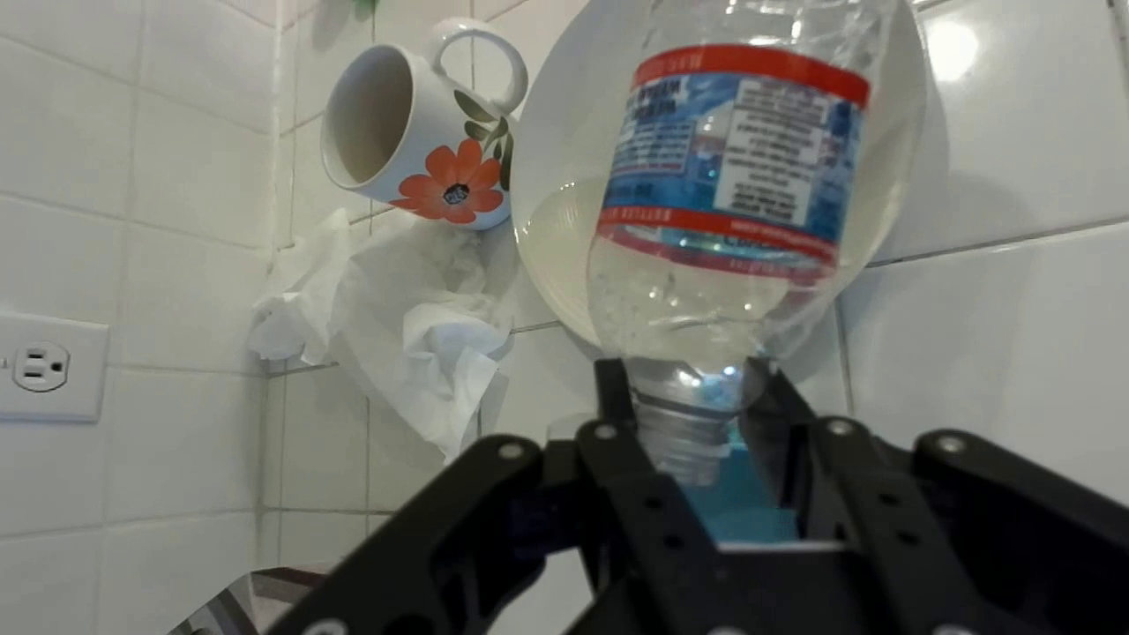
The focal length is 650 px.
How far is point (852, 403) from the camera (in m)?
0.279
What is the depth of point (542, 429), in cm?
37.5
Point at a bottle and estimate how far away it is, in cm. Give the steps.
Location: (727, 195)
Edges: (603, 199), (837, 251)
Size in the image = √((837 - 603)² + (251 - 199)²) = 240 px
Physical size ≈ 5.4 cm
Depth = focal length · physical size / size in the image = 650 · 5.4 / 240 = 14.6 cm
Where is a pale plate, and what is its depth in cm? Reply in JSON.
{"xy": [566, 135], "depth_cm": 37.7}
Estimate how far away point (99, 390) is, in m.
0.450
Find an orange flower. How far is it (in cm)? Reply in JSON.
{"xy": [452, 192], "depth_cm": 36.8}
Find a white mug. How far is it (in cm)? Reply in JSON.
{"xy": [417, 135], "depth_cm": 33.3}
